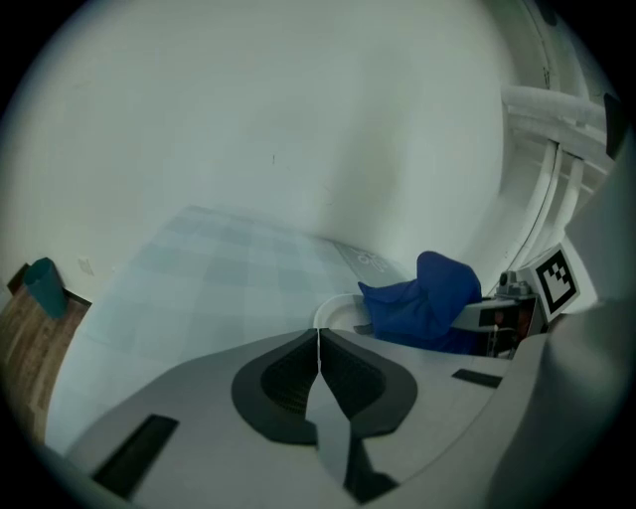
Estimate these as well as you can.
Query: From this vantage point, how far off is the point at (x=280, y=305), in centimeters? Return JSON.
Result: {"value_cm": 18.9}
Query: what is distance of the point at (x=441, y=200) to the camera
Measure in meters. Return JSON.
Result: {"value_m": 0.500}
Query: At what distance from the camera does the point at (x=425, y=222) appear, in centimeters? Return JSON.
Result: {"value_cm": 53.4}
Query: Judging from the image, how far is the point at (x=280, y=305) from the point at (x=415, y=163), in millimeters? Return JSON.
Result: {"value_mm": 551}
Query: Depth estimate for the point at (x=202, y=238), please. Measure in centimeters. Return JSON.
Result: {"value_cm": 22.2}
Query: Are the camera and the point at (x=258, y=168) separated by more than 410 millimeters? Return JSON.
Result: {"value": false}
